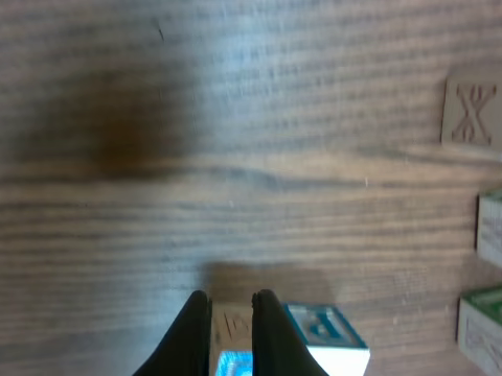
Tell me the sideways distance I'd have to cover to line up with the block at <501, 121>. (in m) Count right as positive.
0.094
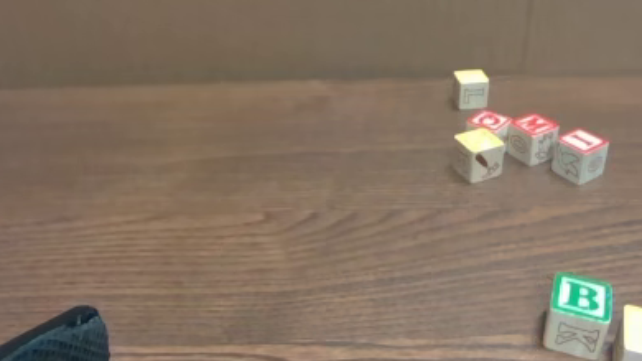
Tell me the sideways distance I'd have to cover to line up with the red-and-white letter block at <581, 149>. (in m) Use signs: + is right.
0.153
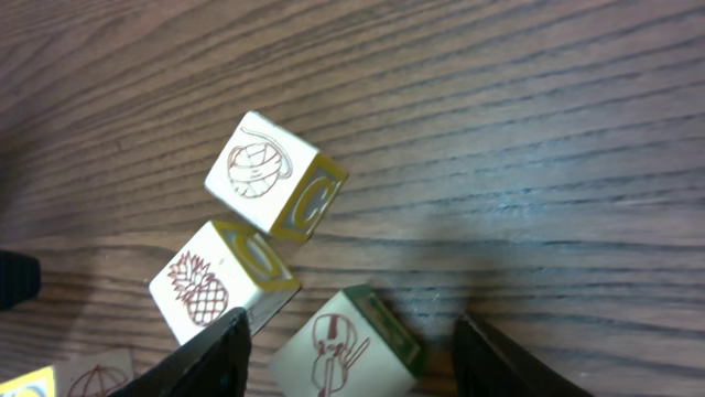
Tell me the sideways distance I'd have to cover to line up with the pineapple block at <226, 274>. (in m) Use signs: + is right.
-0.037
